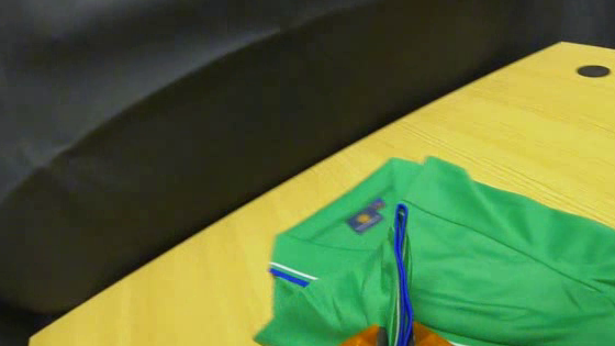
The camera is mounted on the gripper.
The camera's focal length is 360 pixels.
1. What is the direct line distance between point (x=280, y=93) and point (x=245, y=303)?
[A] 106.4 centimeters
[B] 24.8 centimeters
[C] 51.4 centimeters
B
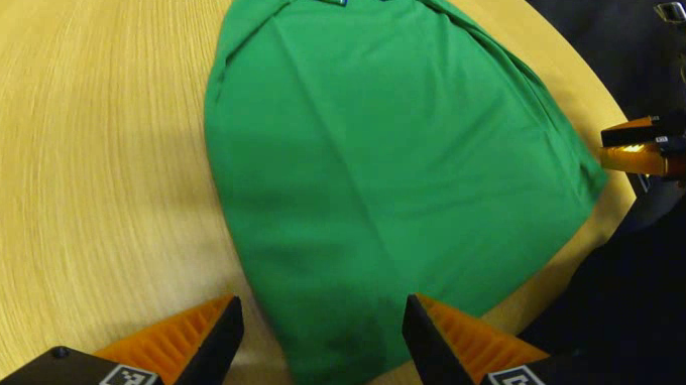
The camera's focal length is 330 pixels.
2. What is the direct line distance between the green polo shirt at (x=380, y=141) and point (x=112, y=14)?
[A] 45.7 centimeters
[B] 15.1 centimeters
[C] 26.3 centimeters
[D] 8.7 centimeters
C
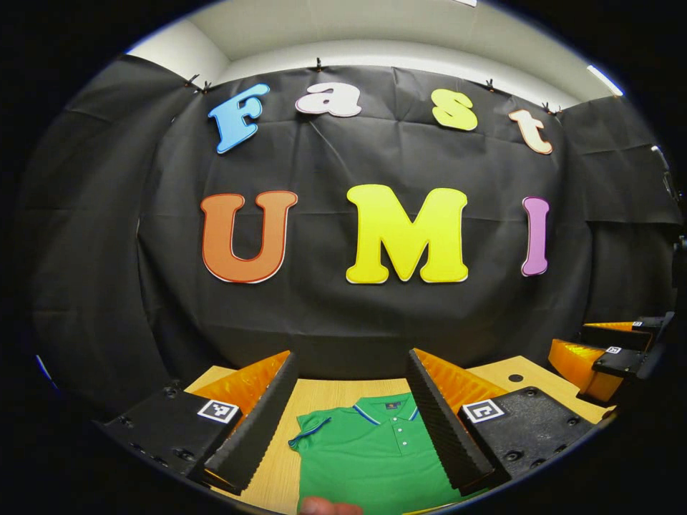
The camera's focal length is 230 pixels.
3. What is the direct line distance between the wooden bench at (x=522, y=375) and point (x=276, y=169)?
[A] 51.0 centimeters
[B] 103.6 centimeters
B
